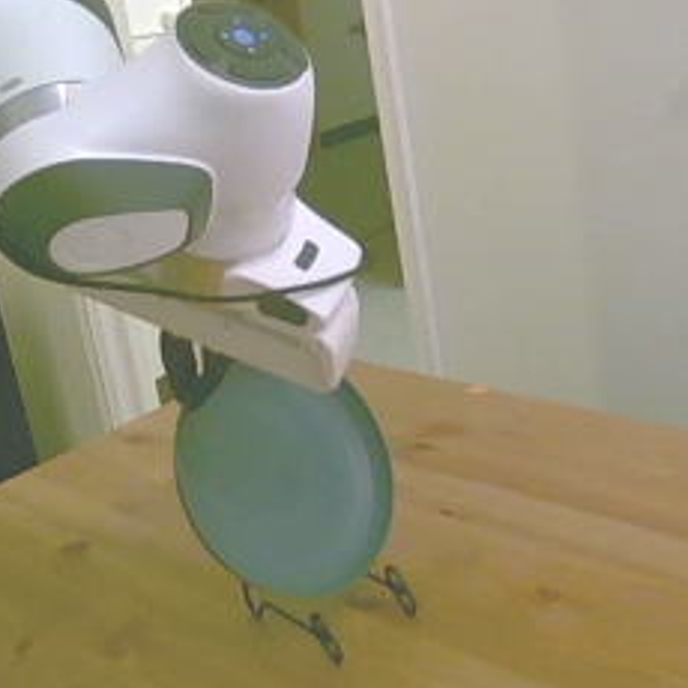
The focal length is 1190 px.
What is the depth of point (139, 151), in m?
0.58
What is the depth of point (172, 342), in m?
0.79
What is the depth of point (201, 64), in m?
0.58
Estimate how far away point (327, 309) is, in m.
0.70
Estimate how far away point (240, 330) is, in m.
0.75
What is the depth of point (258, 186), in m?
0.63
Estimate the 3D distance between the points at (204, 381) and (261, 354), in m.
0.08
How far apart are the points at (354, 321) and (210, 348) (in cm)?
10.9
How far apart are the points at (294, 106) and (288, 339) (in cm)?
19.2
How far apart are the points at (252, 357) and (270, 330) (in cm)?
3.2
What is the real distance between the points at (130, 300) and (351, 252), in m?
0.15
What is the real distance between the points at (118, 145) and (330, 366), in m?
0.22
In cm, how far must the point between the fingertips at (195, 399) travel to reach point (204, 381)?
4.7
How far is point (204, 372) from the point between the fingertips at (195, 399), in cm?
5.7
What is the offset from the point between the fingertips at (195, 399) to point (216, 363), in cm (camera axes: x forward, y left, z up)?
-5.9, -2.7, 3.3
